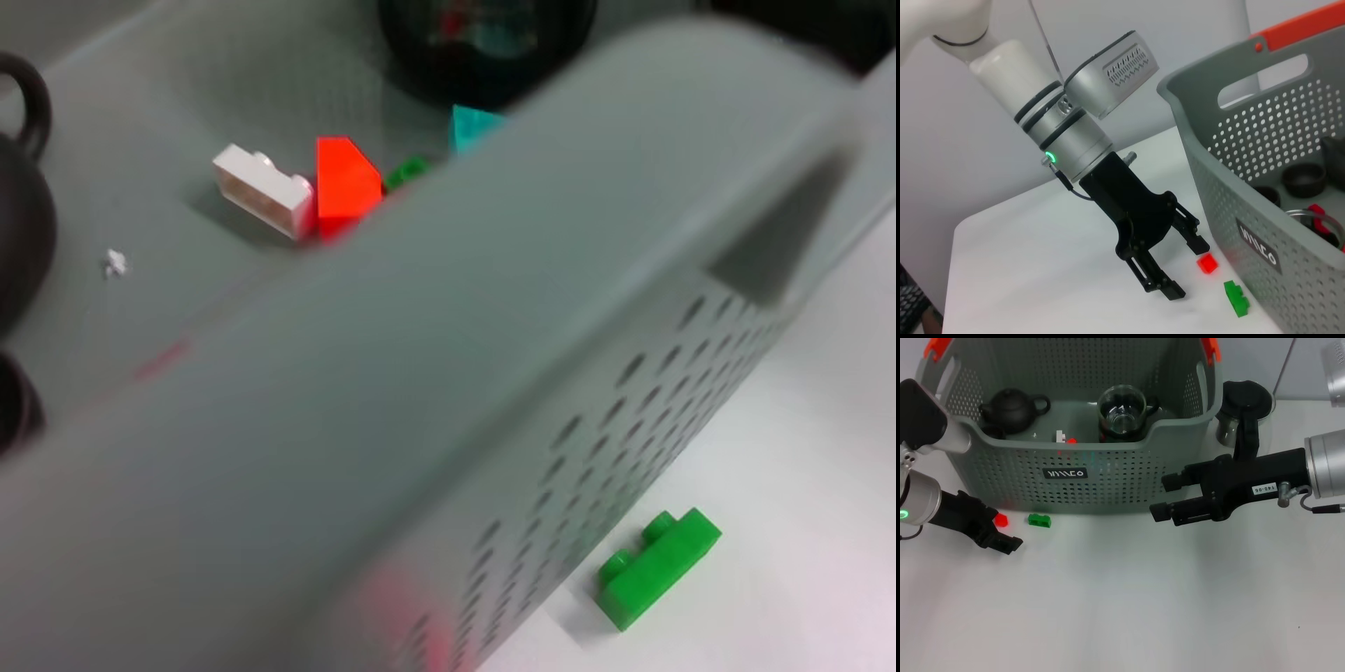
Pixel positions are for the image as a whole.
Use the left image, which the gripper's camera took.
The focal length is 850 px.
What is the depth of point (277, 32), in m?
0.31
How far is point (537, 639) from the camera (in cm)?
21.0
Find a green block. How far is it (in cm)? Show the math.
Position in the image: (659, 560)
Endpoints: (601, 609), (703, 515)
Size in the image = sqrt((703 - 601)**2 + (609 - 515)**2) = 139 px
True size ~ 3.4 cm
Distance = focal length * true size / size in the image = 850 * 3.4 / 139 = 20.8 cm
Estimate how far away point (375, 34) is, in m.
0.32
